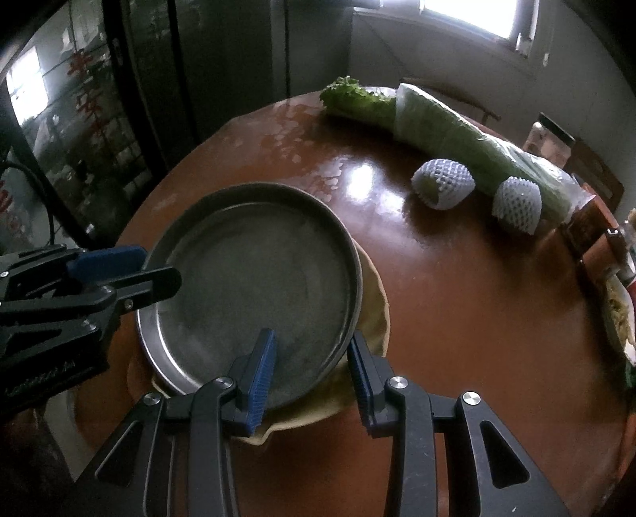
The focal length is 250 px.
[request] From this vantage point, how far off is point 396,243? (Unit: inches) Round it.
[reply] 8 inches
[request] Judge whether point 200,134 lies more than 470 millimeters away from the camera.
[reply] Yes
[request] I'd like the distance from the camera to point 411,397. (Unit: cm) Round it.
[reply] 7 centimeters
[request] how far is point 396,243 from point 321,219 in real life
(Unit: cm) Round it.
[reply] 9 centimeters
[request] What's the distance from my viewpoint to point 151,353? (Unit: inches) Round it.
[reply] 5 inches
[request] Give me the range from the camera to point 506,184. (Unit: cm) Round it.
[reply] 19 centimeters
